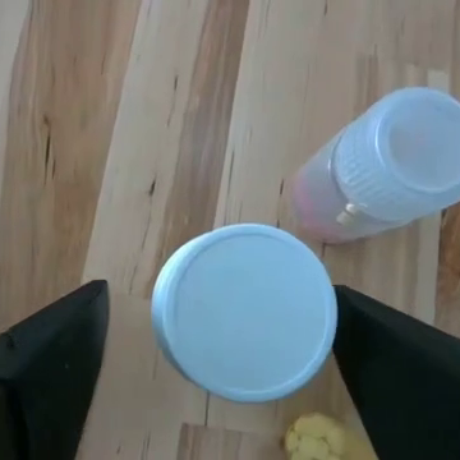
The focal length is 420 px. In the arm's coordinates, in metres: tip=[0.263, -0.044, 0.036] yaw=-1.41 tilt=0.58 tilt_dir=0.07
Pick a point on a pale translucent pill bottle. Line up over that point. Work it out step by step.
Pale translucent pill bottle: at (396, 168)
Spot straight below the gripper: (223, 305)
Error right in the image ~ 0.041 m
Error up in the image ~ 0.033 m
Image right, in the arm's axes = (cos(yaw), sin(yaw)) = (cos(-1.41), sin(-1.41)) = (0.160, -0.987)
Image up, in the arm's axes = (-sin(yaw), cos(yaw)) = (0.987, 0.160)
Move = error right * image right + error up * image up = 0.041 * (0.160, -0.987) + 0.033 * (0.987, 0.160) = (0.039, -0.035) m
Goal = tip + move = (0.263, -0.044) + (0.039, -0.035) = (0.302, -0.079) m
Distance to move = sqrt(0.039**2 + (-0.035)**2) = 0.052 m
Lined up already (within 0.02 m)? 0.052 >= 0.02, so no
